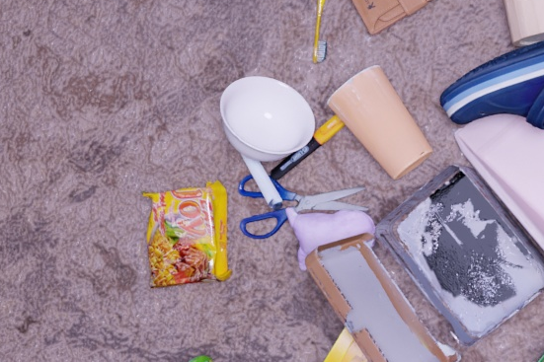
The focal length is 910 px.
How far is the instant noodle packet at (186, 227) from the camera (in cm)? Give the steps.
Opposite edges: (187, 187), (186, 283)
Real size across the line of sight ≈ 12.2 cm
Apparent size = √((187 − 186)² + (283 − 187)²) = 96 px
Depth = focal length × real size / apparent size = 910 × 12.2 / 96 = 115.6 cm
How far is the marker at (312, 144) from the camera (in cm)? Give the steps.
Opposite edges: (270, 177), (340, 119)
Real size across the line of sight ≈ 11.2 cm
Apparent size = √((340 − 270)² + (177 − 119)²) = 91 px
Depth = focal length × real size / apparent size = 910 × 11.2 / 91 = 112.0 cm
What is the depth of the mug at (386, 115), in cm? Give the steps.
Opposite edges: (348, 79), (417, 165)
Real size across the line of sight ≈ 13.1 cm
Apparent size = √((417 − 348)² + (165 − 79)²) = 110 px
Depth = focal length × real size / apparent size = 910 × 13.1 / 110 = 108.4 cm
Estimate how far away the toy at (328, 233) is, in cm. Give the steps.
Opposite edges: (289, 223), (375, 224)
Real size across the line of sight ≈ 10.3 cm
Apparent size = √((375 − 289)² + (224 − 223)²) = 86 px
Depth = focal length × real size / apparent size = 910 × 10.3 / 86 = 109.0 cm
